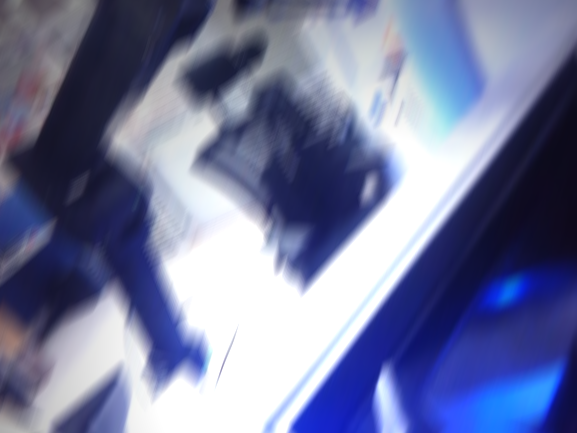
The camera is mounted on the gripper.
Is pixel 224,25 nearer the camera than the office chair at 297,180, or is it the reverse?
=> The office chair at 297,180
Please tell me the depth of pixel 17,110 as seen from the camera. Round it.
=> 3.0m
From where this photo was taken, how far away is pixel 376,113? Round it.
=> 1.5m
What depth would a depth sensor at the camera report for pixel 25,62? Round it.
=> 2.9m
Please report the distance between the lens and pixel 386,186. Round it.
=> 1.6m
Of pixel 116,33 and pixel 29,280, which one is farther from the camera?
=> Pixel 29,280
